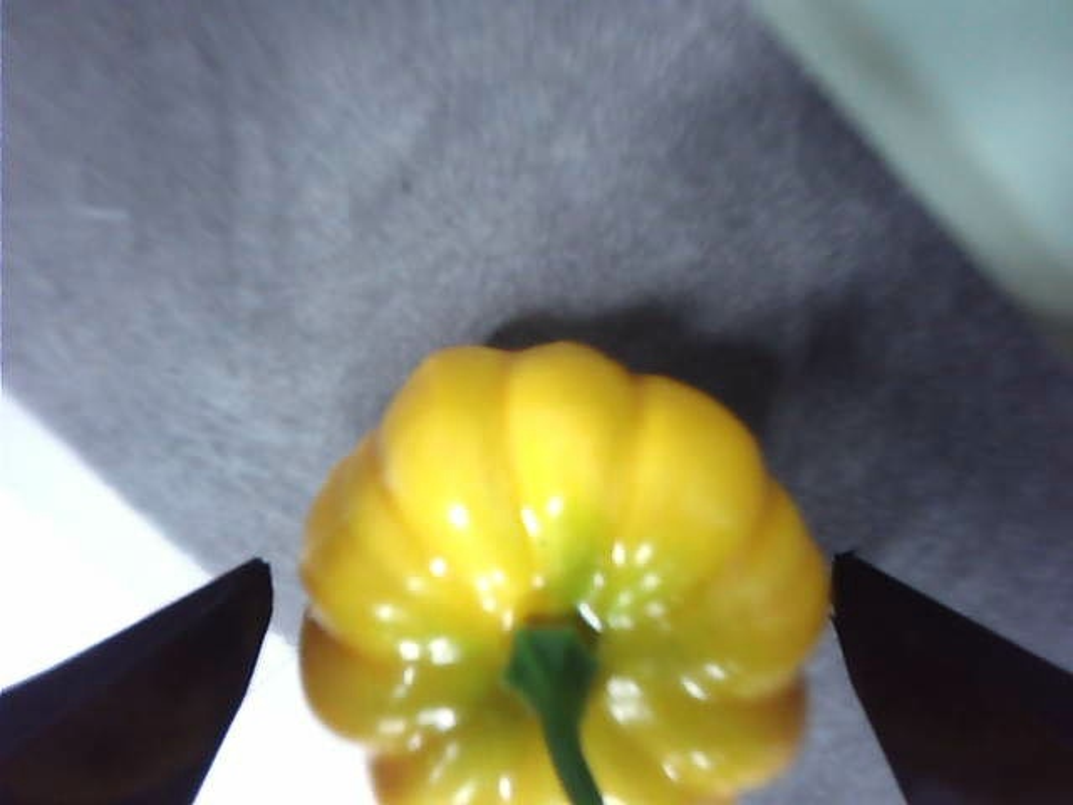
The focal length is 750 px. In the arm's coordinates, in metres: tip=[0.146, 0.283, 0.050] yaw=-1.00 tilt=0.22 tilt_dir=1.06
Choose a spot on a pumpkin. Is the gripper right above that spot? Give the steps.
Pumpkin: at (562, 562)
Spot straight below the gripper: (556, 582)
Offset right in the picture ≈ 0.003 m
Offset up in the picture ≈ 0.014 m
Picture right, in the arm's axes = (cos(yaw), sin(yaw)) = (cos(-1.00), sin(-1.00)) = (0.540, -0.841)
Picture up, in the arm's axes = (-sin(yaw), cos(yaw)) = (0.841, 0.540)
Move = offset right × picture right + offset up × picture up = 0.003 × (0.540, -0.841) + 0.014 × (0.841, 0.540) = (0.013, 0.005) m
Goal = tip + move = (0.146, 0.283) + (0.013, 0.005) = (0.159, 0.288) m
Distance to move = √(0.013² + 0.005²) = 0.014 m
Lined up (within 0.02 m)? 0.014 < 0.02, so yes
